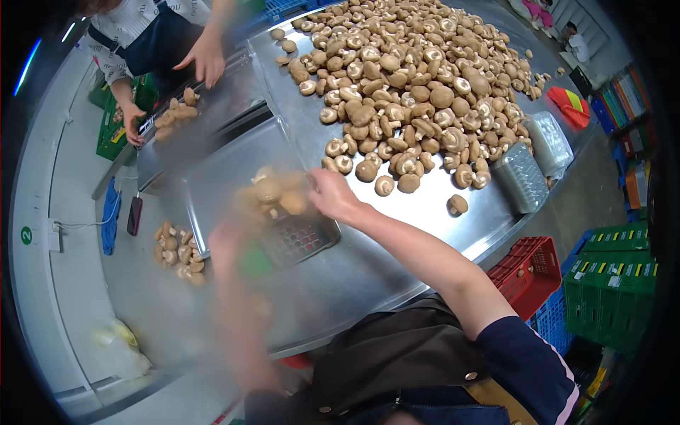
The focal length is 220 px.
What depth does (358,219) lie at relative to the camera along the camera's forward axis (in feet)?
1.141

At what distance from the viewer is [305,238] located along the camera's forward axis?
509mm

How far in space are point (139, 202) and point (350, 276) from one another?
0.866m

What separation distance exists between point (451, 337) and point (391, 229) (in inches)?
7.80

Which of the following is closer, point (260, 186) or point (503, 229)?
point (260, 186)

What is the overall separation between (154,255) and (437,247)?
812 mm

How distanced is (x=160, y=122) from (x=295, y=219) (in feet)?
1.564

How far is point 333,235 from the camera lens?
518mm

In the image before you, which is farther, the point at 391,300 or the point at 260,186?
the point at 391,300

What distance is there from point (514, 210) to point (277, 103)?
807mm

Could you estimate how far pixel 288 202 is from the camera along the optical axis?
411 mm

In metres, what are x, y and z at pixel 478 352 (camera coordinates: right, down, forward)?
(0.171, 0.170, 0.169)

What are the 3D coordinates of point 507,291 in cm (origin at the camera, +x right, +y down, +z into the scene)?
(129.5, 62.4, 114.1)

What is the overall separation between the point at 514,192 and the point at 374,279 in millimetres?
461

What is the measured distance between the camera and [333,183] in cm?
36.4

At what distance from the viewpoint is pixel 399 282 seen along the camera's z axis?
20.38 inches

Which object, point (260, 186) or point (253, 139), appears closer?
point (260, 186)

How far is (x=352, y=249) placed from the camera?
53.4cm

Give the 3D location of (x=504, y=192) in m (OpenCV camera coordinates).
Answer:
(0.504, -0.044, 0.491)

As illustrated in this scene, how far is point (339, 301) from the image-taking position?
1.729 feet

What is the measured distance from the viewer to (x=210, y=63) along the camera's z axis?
0.367 metres
